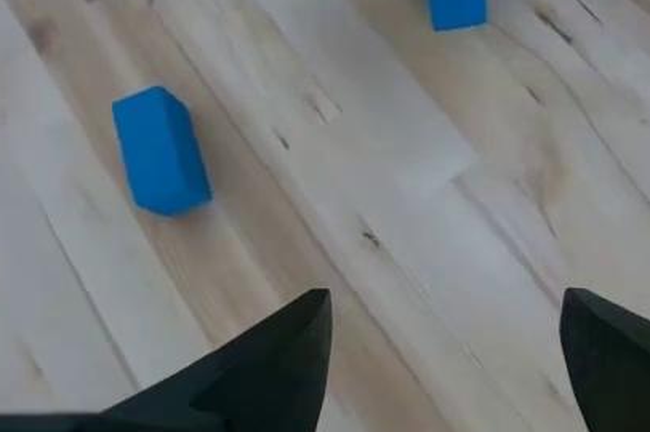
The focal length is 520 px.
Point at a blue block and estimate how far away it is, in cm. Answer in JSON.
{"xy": [167, 180], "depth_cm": 26.5}
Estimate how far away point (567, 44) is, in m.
0.289
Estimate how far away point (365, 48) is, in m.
0.301
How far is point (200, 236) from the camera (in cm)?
28.8
